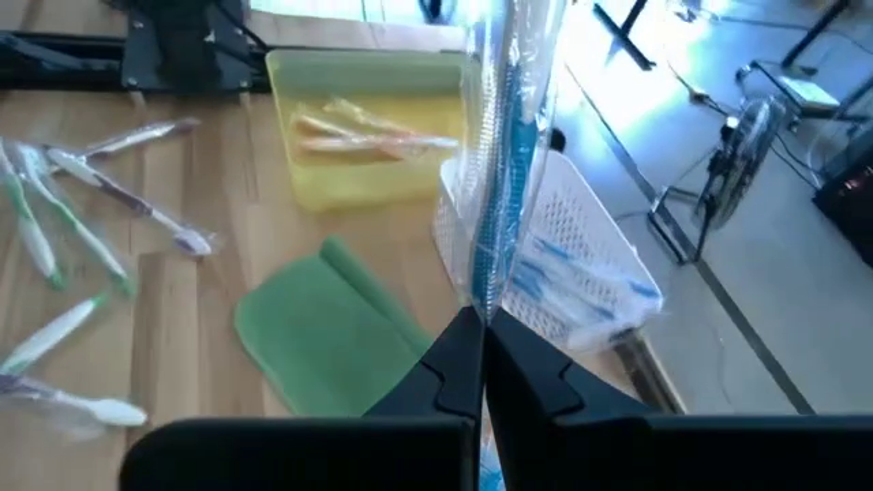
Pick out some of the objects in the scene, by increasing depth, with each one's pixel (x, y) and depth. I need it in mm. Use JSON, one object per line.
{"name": "purple white toothbrush", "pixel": [105, 411], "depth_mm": 289}
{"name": "green white toothbrush", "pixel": [44, 340], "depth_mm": 309}
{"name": "green white toothbrush", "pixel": [32, 235], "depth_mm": 348}
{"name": "green cloth", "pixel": [323, 330], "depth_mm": 359}
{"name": "green white toothbrush", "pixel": [33, 161], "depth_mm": 377}
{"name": "purple white toothbrush", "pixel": [190, 240], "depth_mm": 378}
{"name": "purple white toothbrush", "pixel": [141, 135], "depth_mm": 432}
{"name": "white plastic basket", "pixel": [566, 213], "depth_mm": 456}
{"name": "yellow plastic tray", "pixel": [415, 90], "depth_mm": 579}
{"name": "black fan", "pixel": [746, 139], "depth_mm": 1573}

